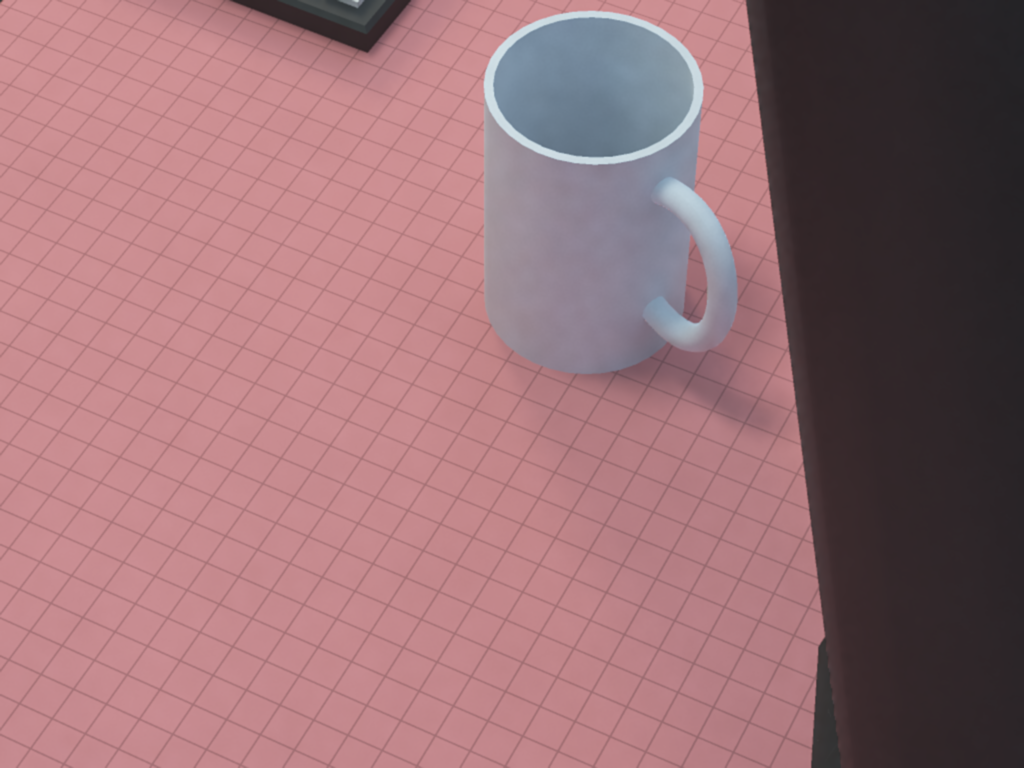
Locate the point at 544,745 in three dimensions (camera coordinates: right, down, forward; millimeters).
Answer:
(10, 114, 806)

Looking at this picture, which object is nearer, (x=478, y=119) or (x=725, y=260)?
(x=725, y=260)

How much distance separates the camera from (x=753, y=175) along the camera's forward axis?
0.966 metres

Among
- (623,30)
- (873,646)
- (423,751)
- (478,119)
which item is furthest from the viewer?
(478,119)

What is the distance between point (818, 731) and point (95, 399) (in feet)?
1.059

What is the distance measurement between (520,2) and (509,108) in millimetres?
159

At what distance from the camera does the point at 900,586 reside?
52.5cm

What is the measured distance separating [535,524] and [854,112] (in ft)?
1.470

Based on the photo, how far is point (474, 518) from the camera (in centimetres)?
86.3

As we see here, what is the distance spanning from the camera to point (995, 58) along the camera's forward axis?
0.407 m

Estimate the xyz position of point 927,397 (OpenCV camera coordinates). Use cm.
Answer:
(7.7, 0.2, 47.4)

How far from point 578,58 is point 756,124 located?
12.5cm

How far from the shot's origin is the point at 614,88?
890 millimetres

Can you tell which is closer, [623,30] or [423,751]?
[423,751]

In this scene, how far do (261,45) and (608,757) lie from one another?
1.143 ft

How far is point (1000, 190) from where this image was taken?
0.429 metres

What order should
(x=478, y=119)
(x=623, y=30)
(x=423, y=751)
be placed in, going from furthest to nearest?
1. (x=478, y=119)
2. (x=623, y=30)
3. (x=423, y=751)

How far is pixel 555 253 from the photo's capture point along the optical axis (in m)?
0.857

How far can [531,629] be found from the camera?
0.834 meters

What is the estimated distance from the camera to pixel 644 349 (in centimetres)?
90.3

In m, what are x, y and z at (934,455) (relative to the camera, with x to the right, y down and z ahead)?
(0.080, 0.014, 0.487)

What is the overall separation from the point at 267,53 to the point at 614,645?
1.003 feet

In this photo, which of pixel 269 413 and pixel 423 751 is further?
pixel 269 413
